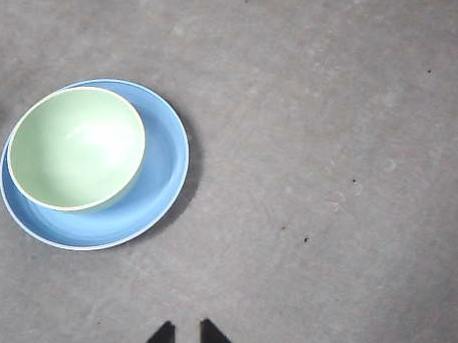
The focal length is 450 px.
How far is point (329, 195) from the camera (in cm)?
45.9
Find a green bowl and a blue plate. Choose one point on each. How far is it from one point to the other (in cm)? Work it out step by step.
Green bowl: pixel (76, 145), depth: about 49.2 cm
Blue plate: pixel (105, 228), depth: about 46.1 cm
Offset across the image: about 9.9 cm
Depth offset = 49.2 - 46.1 = 3.1 cm
Total distance = sqrt(offset across the image^2 + depth offset^2) = sqrt(9.9^2 + 3.1^2) = 10.4 cm
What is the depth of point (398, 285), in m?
0.421
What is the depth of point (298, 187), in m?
0.465
